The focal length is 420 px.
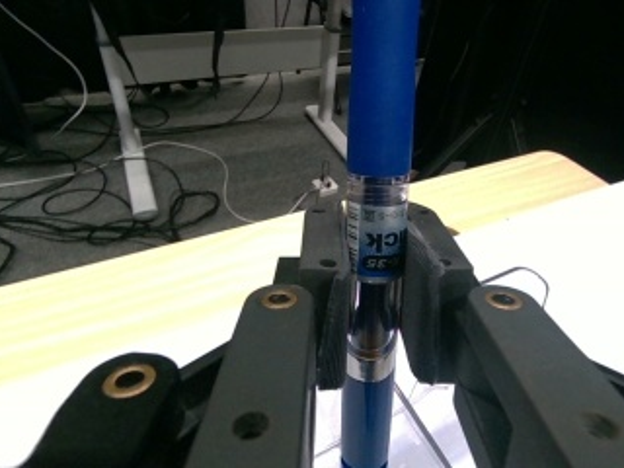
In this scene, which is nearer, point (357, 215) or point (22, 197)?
point (357, 215)

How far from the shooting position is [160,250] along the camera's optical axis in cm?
34.6

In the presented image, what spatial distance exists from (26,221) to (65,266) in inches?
9.41

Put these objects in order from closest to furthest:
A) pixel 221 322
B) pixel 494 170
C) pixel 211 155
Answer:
pixel 221 322, pixel 494 170, pixel 211 155

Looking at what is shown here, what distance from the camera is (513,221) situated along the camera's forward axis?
364 mm

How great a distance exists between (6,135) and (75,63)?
495mm

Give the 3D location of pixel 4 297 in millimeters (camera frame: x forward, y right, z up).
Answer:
(306, -213, -44)

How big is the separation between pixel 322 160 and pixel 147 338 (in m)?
1.366

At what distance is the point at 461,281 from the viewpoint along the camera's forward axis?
0.263ft

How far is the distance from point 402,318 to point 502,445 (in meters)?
0.040

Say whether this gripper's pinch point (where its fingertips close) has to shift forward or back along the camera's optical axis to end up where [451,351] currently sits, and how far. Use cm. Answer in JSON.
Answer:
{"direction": "back", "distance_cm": 2.8}

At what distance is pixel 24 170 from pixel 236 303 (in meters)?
1.476

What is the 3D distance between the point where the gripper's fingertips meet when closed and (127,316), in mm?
243

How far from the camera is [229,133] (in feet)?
5.520

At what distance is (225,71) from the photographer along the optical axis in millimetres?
1464

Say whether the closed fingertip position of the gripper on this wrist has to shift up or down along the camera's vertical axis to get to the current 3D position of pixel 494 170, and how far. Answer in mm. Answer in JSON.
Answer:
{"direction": "up", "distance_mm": 73}

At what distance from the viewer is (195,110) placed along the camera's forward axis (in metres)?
1.804

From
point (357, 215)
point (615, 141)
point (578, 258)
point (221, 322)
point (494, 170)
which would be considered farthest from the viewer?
point (615, 141)

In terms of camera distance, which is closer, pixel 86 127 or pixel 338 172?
pixel 338 172

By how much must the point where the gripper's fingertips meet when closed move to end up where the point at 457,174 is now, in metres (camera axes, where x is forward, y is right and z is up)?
(0.338, 0.141, 0.066)

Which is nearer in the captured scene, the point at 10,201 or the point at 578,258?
the point at 578,258

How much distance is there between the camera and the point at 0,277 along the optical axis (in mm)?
1123

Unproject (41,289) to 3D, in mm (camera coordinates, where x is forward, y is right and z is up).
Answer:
(312, -192, -40)

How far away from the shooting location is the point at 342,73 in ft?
6.907

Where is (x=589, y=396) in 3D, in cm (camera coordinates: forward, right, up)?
(5.1, 3.5, -2.1)

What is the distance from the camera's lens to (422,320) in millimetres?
86

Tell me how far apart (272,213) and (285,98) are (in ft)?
2.601
